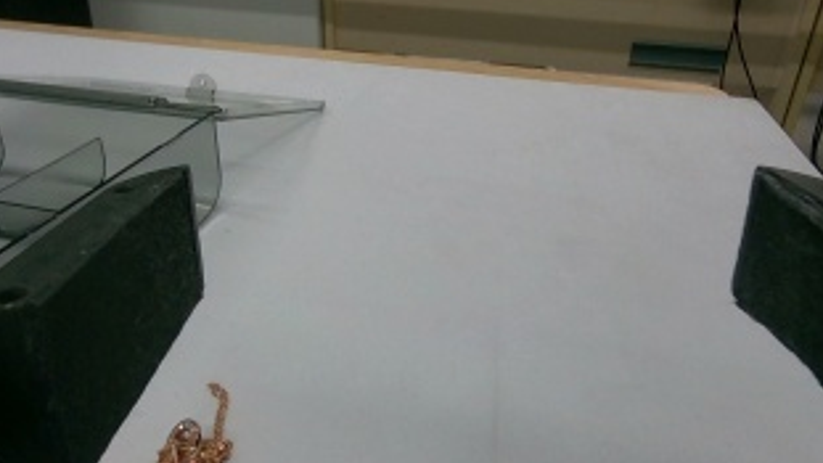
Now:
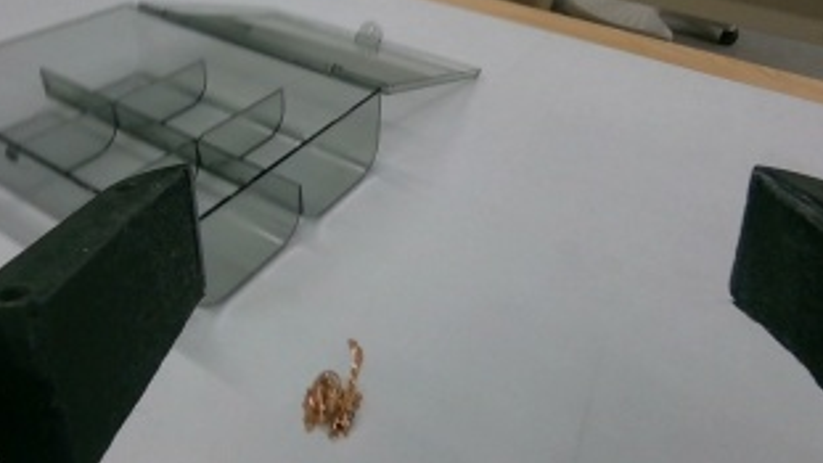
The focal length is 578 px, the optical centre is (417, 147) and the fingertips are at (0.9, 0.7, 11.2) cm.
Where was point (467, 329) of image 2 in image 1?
[349, 339]
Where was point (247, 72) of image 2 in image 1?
[53, 131]
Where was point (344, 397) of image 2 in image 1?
[207, 448]
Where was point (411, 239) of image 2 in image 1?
[272, 265]
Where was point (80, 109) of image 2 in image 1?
out of view
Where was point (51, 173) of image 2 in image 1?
out of view
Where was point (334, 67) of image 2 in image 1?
[157, 100]
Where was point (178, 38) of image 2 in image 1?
out of view
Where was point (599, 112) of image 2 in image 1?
[450, 122]
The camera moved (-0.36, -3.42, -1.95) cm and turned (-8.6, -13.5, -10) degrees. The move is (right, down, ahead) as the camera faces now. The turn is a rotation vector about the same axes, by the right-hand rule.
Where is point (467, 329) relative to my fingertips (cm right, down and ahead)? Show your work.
Same point in image 1: (349, 339)
Lens distortion: small
Corrected for the turn = (349, 339) rotated by (8.6, 13.5, 10) degrees = (462, 244)
Parallax in y = 244 - 329 = -85 px
Pixels from centre = 244 - 147 = 97 px
Depth = (focal length * move down - pixels from centre * move ahead) / parallax = (578 * (-3.42) - 97 * (-1.95)) / (-85) = (-1976.76 - (-189.15)) / (-85) = -1787.61 / (-85) = 21.0 cm
Right of the camera = (x - centre x) * depth / focal length = (467 - 417) * 21.0 / 578 = 1.8 cm
Down from the camera = (y - centre y) * depth / focal length = (329 - 147) * 21.0 / 578 = 6.6 cm
From the fingertips = (right, down, depth) - fingertips = (1.8, 6.6, 21.0) - (0.9, 0.7, 11.2) = (0.9, 5.9, 9.8) cm
Would closing now pinch that exact spot? no
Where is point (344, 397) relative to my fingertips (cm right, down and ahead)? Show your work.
Same point in image 1: (207, 448)
Lens distortion: small
Corrected for the turn = (207, 448) rotated by (8.6, 13.5, 10) degrees = (323, 307)
Parallax in y = 307 - 397 = -90 px
Pixels from centre = 307 - 147 = 160 px
Depth = (focal length * move down - pixels from centre * move ahead) / parallax = (578 * (-3.42) - 160 * (-1.95)) / (-90) = (-1976.76 - (-312)) / (-90) = -1664.76 / (-90) = 18.5 cm
Right of the camera = (x - centre x) * depth / focal length = (344 - 417) * 18.5 / 578 = -2.3 cm
Down from the camera = (y - centre y) * depth / focal length = (397 - 147) * 18.5 / 578 = 8.0 cm
From the fingertips = (right, down, depth) - fingertips = (-2.3, 8.0, 18.5) - (0.9, 0.7, 11.2) = (-3.2, 7.3, 7.3) cm
Would closing now pinch that exact spot? no
